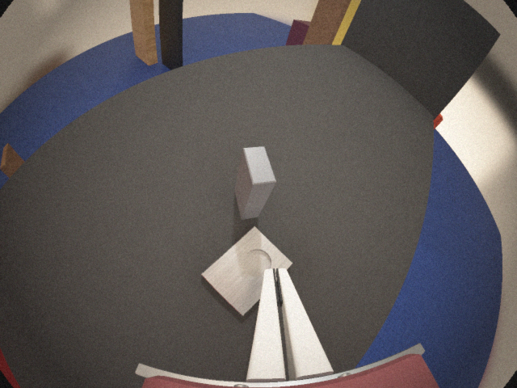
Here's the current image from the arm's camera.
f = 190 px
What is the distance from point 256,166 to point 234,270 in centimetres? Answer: 8.7 cm
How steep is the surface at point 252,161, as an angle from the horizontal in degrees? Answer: 1 degree
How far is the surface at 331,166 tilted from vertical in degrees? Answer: 90 degrees
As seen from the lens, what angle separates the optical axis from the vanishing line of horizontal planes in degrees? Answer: 60 degrees
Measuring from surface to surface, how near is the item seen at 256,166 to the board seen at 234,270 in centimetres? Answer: 1.1 cm
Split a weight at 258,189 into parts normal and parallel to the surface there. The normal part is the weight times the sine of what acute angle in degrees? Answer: 0 degrees
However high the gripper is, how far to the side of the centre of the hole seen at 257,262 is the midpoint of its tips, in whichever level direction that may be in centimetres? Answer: 1.2 cm
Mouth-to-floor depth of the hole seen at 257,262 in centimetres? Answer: 0.4 cm
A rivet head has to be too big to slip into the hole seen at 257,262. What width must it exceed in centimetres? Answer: 2.4 cm
